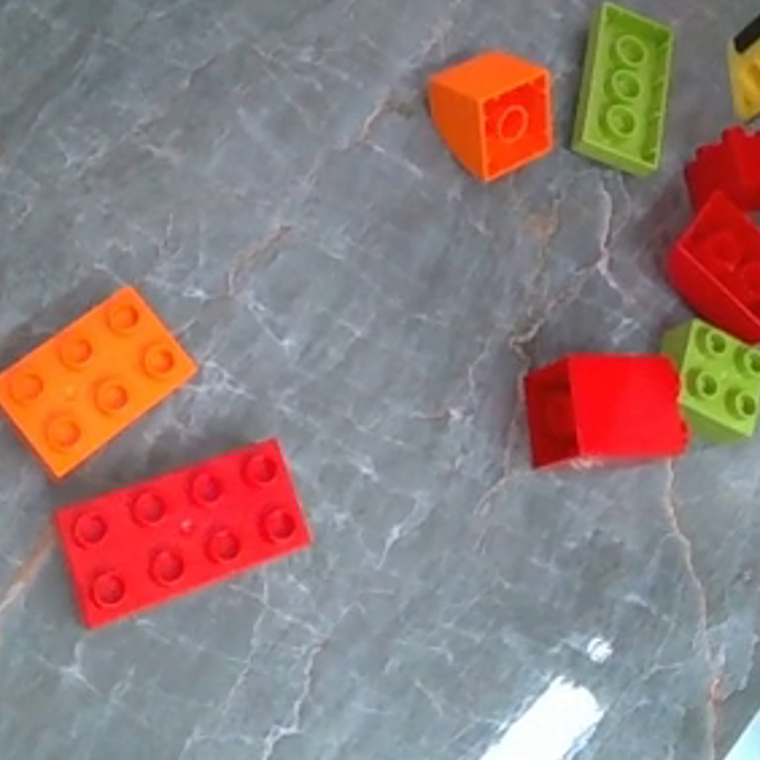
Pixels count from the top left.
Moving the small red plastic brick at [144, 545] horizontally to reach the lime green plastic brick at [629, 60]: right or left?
right
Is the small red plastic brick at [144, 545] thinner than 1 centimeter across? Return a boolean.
false
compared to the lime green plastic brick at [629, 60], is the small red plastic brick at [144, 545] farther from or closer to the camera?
closer
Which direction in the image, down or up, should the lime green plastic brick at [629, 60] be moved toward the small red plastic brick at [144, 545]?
down
